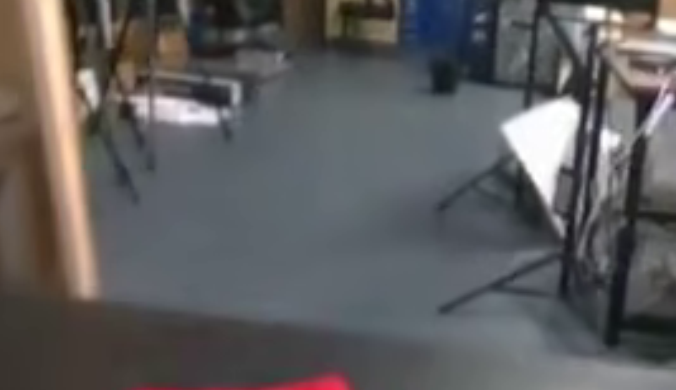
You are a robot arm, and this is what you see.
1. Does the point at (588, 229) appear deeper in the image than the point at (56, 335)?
Yes
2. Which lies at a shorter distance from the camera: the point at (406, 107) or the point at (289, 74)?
point at (406, 107)
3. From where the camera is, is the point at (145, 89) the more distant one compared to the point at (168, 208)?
Yes
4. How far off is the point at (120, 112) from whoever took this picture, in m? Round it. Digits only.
4.5
